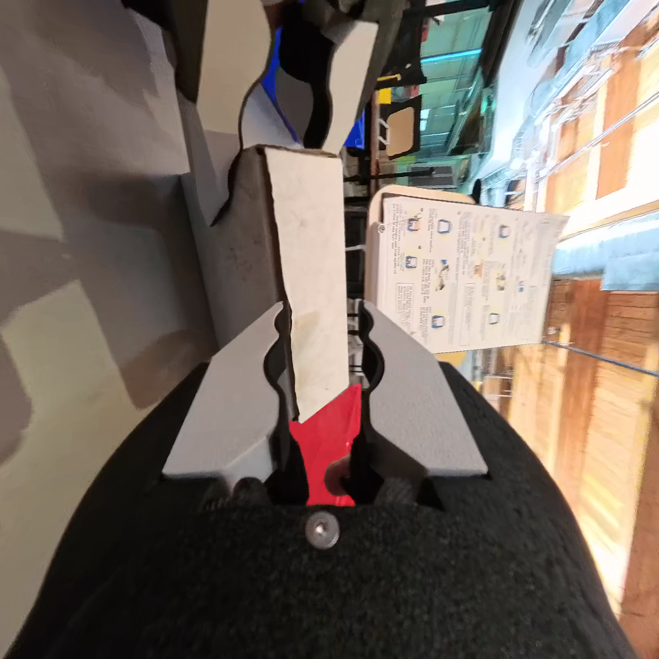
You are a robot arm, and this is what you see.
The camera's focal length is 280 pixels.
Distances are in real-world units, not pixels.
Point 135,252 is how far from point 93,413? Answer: 88 millimetres
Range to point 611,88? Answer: 3256 millimetres
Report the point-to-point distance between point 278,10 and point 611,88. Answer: 5129 millimetres
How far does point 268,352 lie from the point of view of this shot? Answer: 97 millimetres
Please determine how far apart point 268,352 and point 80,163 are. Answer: 132 millimetres
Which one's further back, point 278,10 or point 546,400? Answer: point 546,400
